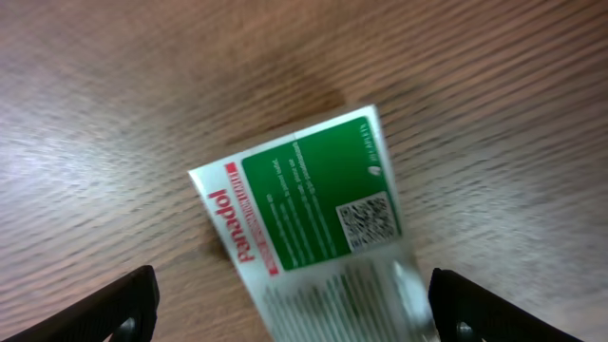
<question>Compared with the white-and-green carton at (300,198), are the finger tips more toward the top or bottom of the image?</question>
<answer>Bottom.</answer>
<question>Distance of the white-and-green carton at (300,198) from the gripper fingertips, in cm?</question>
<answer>About 3.1cm.</answer>
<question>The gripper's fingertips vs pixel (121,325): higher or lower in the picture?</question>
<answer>Higher.</answer>
